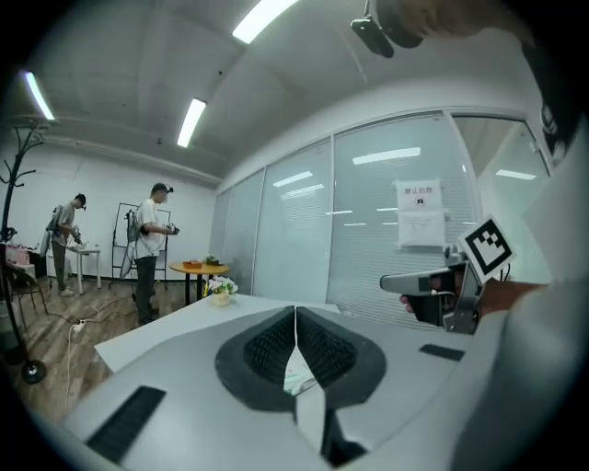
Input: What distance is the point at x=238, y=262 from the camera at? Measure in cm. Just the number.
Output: 224.2
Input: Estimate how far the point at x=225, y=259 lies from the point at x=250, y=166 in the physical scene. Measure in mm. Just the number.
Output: 1870
